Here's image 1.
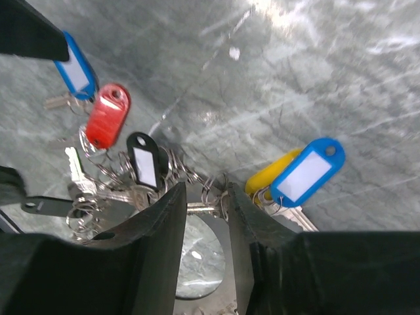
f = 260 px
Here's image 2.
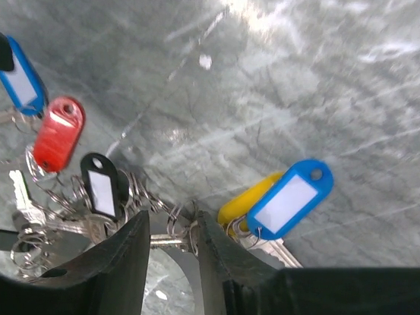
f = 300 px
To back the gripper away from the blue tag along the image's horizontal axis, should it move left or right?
Left.
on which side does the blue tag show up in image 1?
Right.
